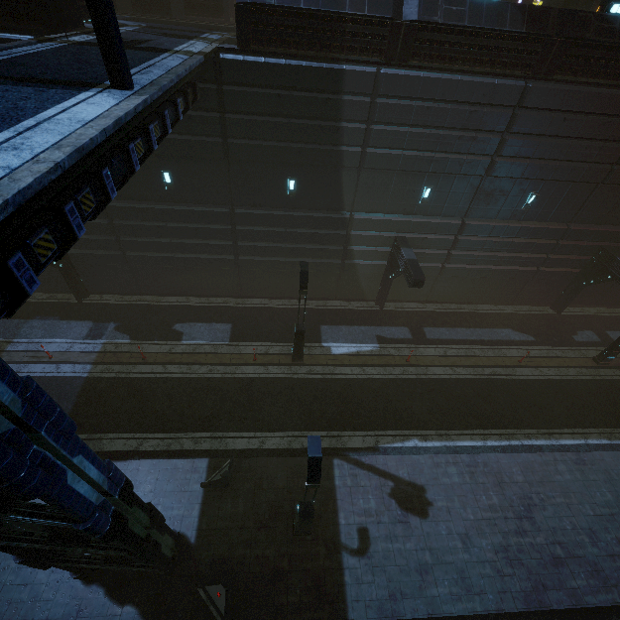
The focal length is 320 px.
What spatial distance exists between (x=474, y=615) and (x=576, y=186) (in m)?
18.7

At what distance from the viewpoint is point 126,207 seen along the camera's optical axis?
15247 mm

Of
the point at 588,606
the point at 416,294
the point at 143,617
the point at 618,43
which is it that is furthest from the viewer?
the point at 416,294

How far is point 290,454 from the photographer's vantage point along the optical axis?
13.3 m

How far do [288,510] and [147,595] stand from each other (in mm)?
4907

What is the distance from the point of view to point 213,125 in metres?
13.0

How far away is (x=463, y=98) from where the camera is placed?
12.7 m

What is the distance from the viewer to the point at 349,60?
39.5 feet

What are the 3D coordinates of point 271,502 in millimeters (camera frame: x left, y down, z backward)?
(1460, 7277, -11985)

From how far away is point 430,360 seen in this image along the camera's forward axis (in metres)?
17.4

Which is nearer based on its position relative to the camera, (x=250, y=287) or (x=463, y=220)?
(x=463, y=220)

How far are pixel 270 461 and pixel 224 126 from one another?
14110mm

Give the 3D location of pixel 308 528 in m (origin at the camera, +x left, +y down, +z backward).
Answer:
(0.06, 7.30, -10.60)

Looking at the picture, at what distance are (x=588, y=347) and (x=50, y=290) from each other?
3238 centimetres

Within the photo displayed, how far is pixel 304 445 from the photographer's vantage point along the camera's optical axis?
13.6 metres

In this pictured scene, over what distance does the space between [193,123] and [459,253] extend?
14877mm

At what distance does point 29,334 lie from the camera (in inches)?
651

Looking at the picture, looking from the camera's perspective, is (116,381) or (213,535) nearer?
(213,535)

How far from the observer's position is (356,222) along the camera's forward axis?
16.4m

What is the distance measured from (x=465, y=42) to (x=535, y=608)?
20.0 meters

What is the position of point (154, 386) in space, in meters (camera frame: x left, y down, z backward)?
(7.37, 3.62, -15.02)

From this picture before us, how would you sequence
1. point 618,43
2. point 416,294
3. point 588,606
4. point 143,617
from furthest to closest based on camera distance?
point 416,294 > point 618,43 > point 588,606 > point 143,617

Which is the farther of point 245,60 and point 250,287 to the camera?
point 250,287
